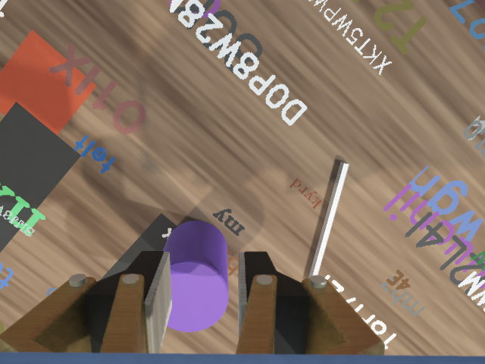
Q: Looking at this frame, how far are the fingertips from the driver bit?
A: Approx. 8 centimetres
